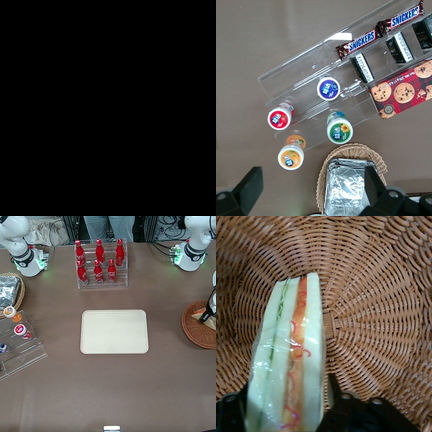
point-to-point distance the spot at (354, 272)–the sandwich at (292, 365) - 118 millimeters
camera proximity the spot at (327, 336) vs the sandwich at (292, 365) - The sandwich at (292, 365)
Euclidean the spot at (327, 336)–the spot at (350, 314) - 35 millimeters
